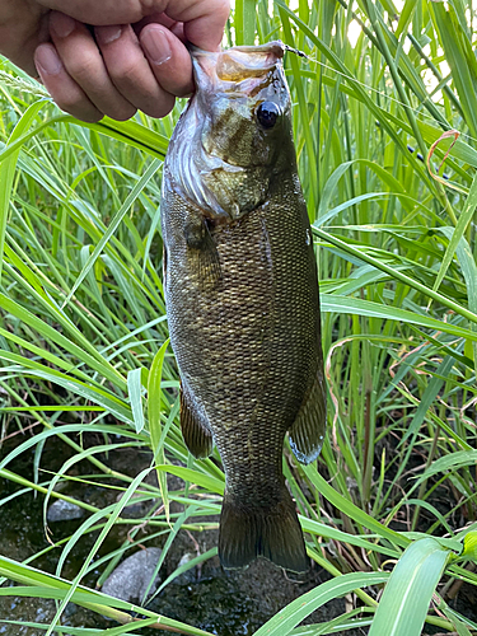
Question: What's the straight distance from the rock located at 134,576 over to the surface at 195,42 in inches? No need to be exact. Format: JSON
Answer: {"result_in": 14}

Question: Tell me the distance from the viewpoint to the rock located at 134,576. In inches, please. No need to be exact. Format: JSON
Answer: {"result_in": 19}

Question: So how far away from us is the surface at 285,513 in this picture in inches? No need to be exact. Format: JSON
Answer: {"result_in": 13}

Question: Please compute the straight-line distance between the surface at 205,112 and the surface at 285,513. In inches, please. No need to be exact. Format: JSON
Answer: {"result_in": 7}

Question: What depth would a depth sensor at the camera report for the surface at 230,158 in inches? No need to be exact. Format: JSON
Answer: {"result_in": 12}

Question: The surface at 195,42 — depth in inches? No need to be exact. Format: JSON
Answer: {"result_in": 12}

